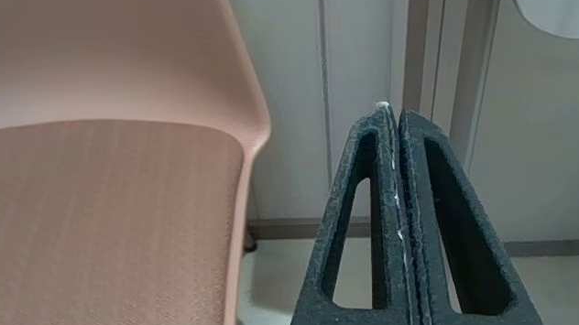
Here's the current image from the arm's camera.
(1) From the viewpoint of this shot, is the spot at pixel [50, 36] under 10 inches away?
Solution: No
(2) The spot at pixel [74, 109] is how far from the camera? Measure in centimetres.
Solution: 66 centimetres.
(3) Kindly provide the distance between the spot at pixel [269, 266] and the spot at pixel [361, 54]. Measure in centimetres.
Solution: Somewhere around 48 centimetres.
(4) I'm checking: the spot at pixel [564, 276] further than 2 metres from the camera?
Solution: No
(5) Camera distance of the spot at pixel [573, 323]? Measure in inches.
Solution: About 37 inches.
